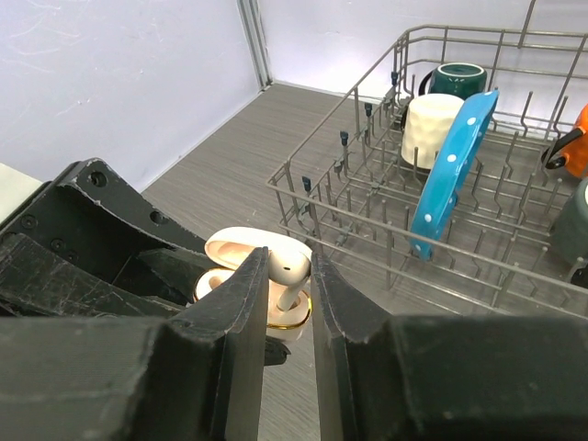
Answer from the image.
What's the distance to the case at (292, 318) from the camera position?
Looks like 6.4 in.
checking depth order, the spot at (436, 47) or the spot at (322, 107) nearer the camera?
Should be the spot at (436, 47).
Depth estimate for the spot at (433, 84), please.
About 22.9 in from the camera.
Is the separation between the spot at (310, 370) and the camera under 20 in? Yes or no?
Yes
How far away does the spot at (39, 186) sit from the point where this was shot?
Depth: 6.8 in.
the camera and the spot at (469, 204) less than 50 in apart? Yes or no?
Yes
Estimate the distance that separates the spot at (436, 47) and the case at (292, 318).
25.6 in
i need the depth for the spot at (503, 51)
The spot at (503, 51) sits about 23.2 in away.
